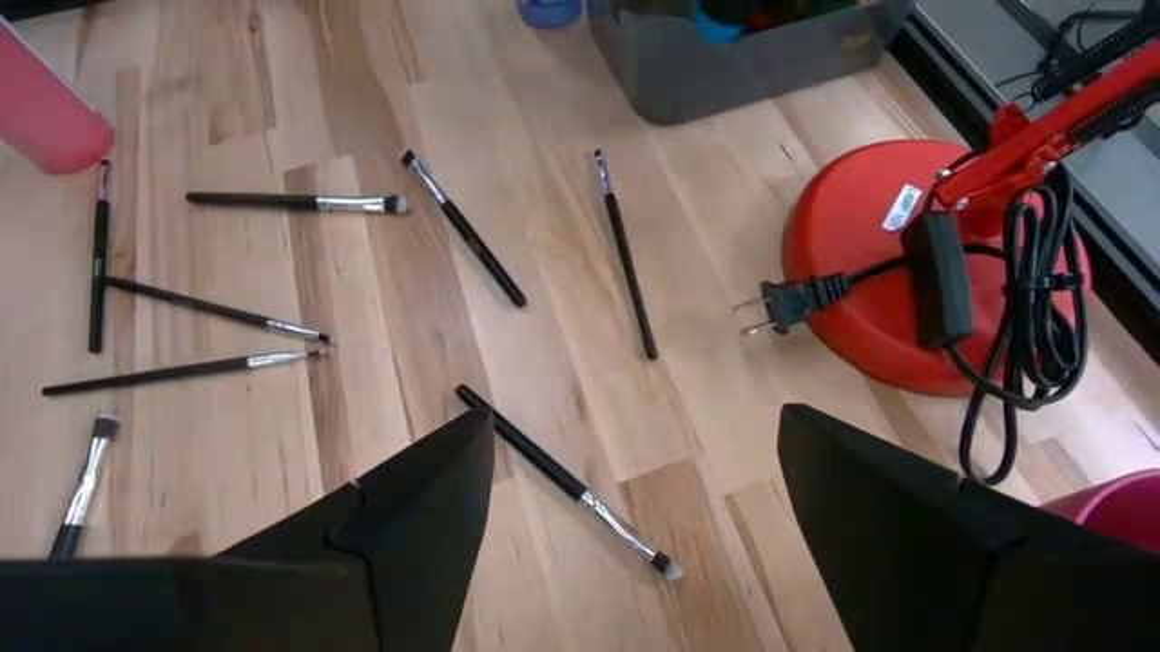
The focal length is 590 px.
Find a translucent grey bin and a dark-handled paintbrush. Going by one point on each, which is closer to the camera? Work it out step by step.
Translucent grey bin: pixel (686, 78), depth ~ 34.3 cm
Dark-handled paintbrush: pixel (566, 480), depth ~ 27.0 cm
Depths: 27.0 < 34.3
Closer: dark-handled paintbrush
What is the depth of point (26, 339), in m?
0.318
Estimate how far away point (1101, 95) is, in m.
0.225
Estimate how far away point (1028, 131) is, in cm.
24.1
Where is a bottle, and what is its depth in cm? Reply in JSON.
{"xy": [55, 127], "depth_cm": 35.0}
